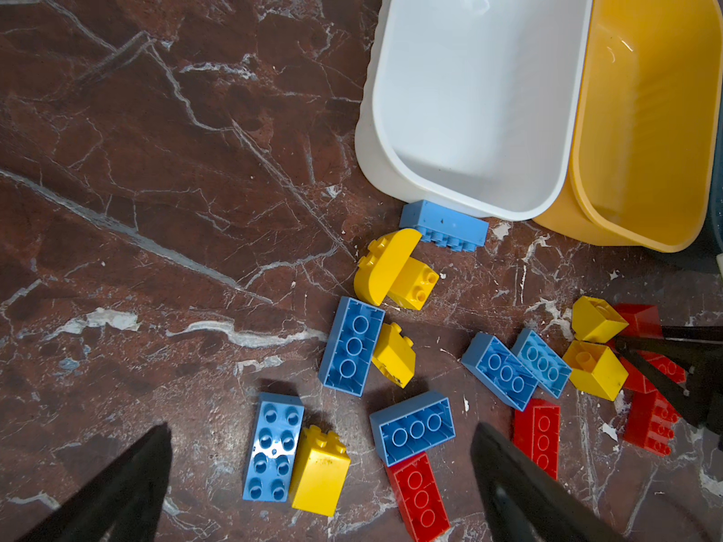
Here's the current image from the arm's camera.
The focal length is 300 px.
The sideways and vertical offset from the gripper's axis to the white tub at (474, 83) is 15 cm to the right and 11 cm up.
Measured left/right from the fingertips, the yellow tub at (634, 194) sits 33 cm to the right.
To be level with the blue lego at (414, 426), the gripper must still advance 11 cm.
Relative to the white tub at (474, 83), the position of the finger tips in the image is lower.
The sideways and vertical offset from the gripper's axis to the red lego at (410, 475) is 7 cm to the right and 16 cm down.
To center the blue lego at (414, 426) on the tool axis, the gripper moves 8 cm to the right and 13 cm down.
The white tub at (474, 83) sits 29 cm from the camera.
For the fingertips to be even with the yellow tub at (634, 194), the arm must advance 25 cm.
